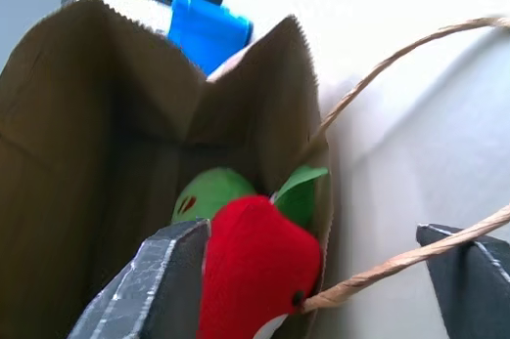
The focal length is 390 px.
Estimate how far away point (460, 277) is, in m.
0.083
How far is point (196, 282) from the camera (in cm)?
8.6
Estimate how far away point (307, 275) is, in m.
0.148
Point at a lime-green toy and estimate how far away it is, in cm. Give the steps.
Location: (211, 195)
Edge pixels: (173, 214), (242, 175)
Size in pixels = √((242 - 173)² + (214 - 175)²) = 79 px
Physical size ≈ 4.7 cm
Depth = focal length × physical size / size in pixels = 390 × 4.7 / 79 = 23.2 cm
